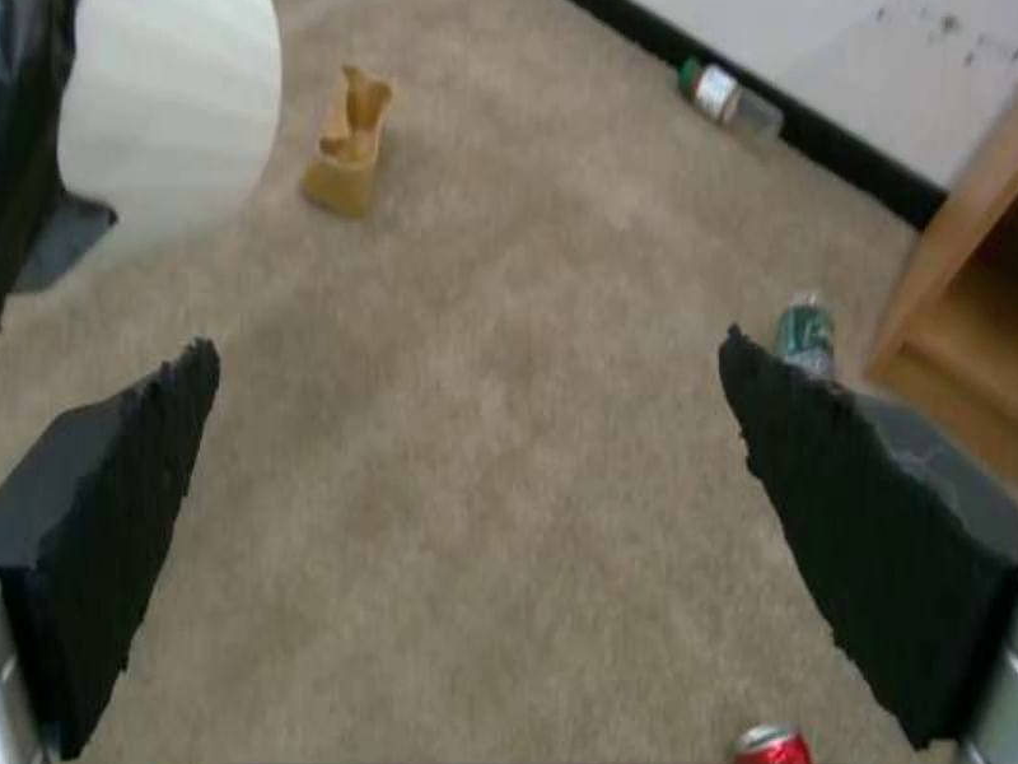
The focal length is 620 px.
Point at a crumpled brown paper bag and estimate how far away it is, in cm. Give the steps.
Location: (351, 140)
Edge pixels: (321, 132), (379, 151)
Apparent size = sqrt((379 - 321)^2 + (151 - 132)^2) = 61 px
Physical size ≈ 7.4 cm
Distance = focal length * physical size / apparent size = 620 * 7.4 / 61 = 75.2 cm
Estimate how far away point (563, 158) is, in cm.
92.0
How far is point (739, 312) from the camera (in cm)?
78.9
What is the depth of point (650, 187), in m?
0.906
